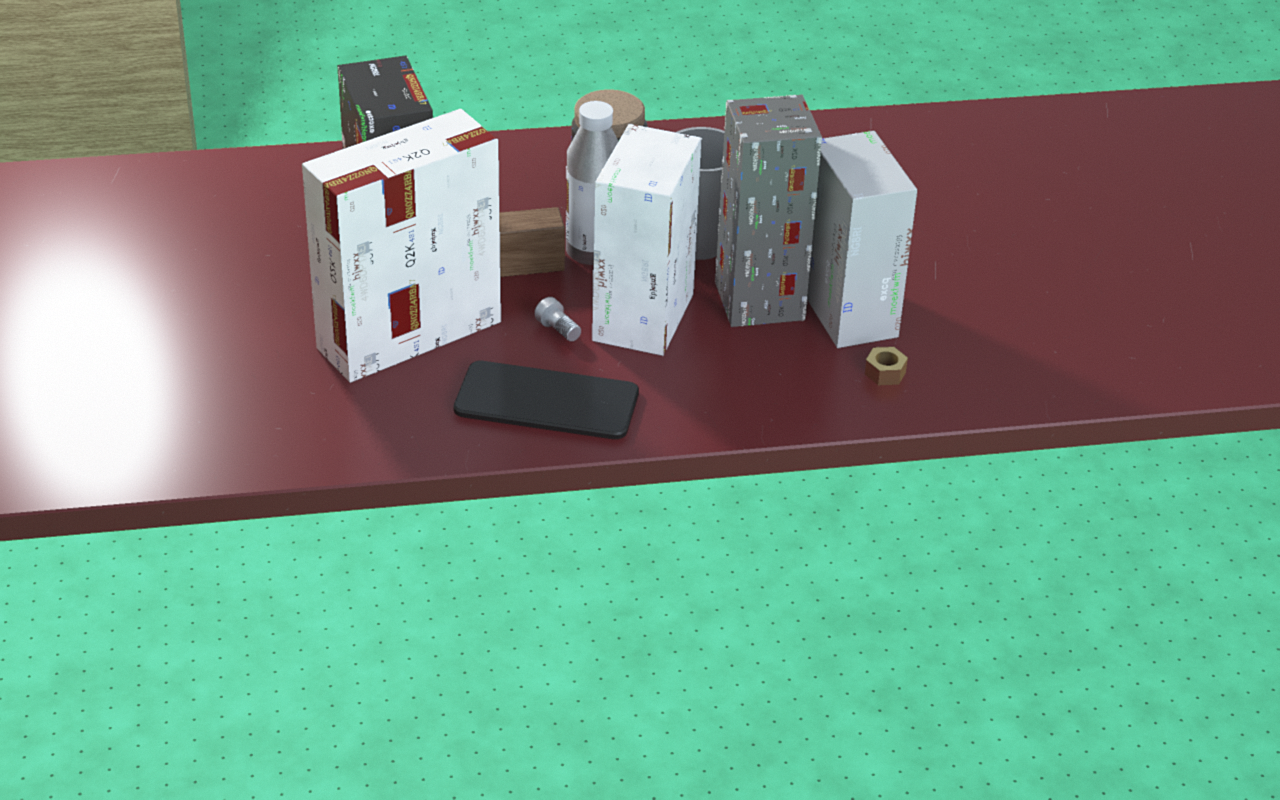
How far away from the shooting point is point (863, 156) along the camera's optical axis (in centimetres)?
197.1

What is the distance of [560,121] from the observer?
3.857 metres

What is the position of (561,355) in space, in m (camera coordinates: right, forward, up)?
(-0.070, 2.003, 0.039)

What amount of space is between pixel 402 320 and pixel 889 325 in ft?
1.425

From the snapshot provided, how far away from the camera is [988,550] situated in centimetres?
305.7

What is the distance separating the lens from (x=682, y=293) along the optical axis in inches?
79.93

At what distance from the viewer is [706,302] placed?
6.788 ft

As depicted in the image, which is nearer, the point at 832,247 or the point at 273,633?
the point at 832,247

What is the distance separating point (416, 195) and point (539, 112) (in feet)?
6.597

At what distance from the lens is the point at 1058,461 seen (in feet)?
10.511

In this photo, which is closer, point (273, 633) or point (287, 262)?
point (287, 262)

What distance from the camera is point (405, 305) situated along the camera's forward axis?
1.954 meters

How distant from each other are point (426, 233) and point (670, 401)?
0.836ft

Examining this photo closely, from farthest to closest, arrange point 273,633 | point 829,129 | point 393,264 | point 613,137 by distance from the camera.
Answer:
point 273,633 → point 829,129 → point 613,137 → point 393,264

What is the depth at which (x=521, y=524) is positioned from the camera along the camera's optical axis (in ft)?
10.074

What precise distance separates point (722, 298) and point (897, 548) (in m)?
1.066

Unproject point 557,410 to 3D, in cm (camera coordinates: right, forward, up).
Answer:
(-7.1, 193.1, -0.9)
